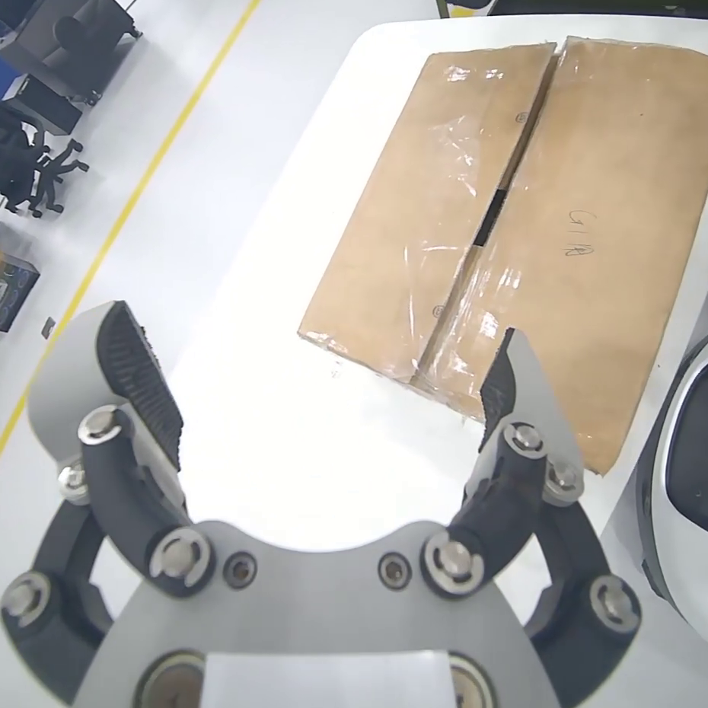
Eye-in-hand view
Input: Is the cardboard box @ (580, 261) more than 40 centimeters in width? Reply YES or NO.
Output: NO
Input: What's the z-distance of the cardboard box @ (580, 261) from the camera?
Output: About 23.7 centimeters from the camera.
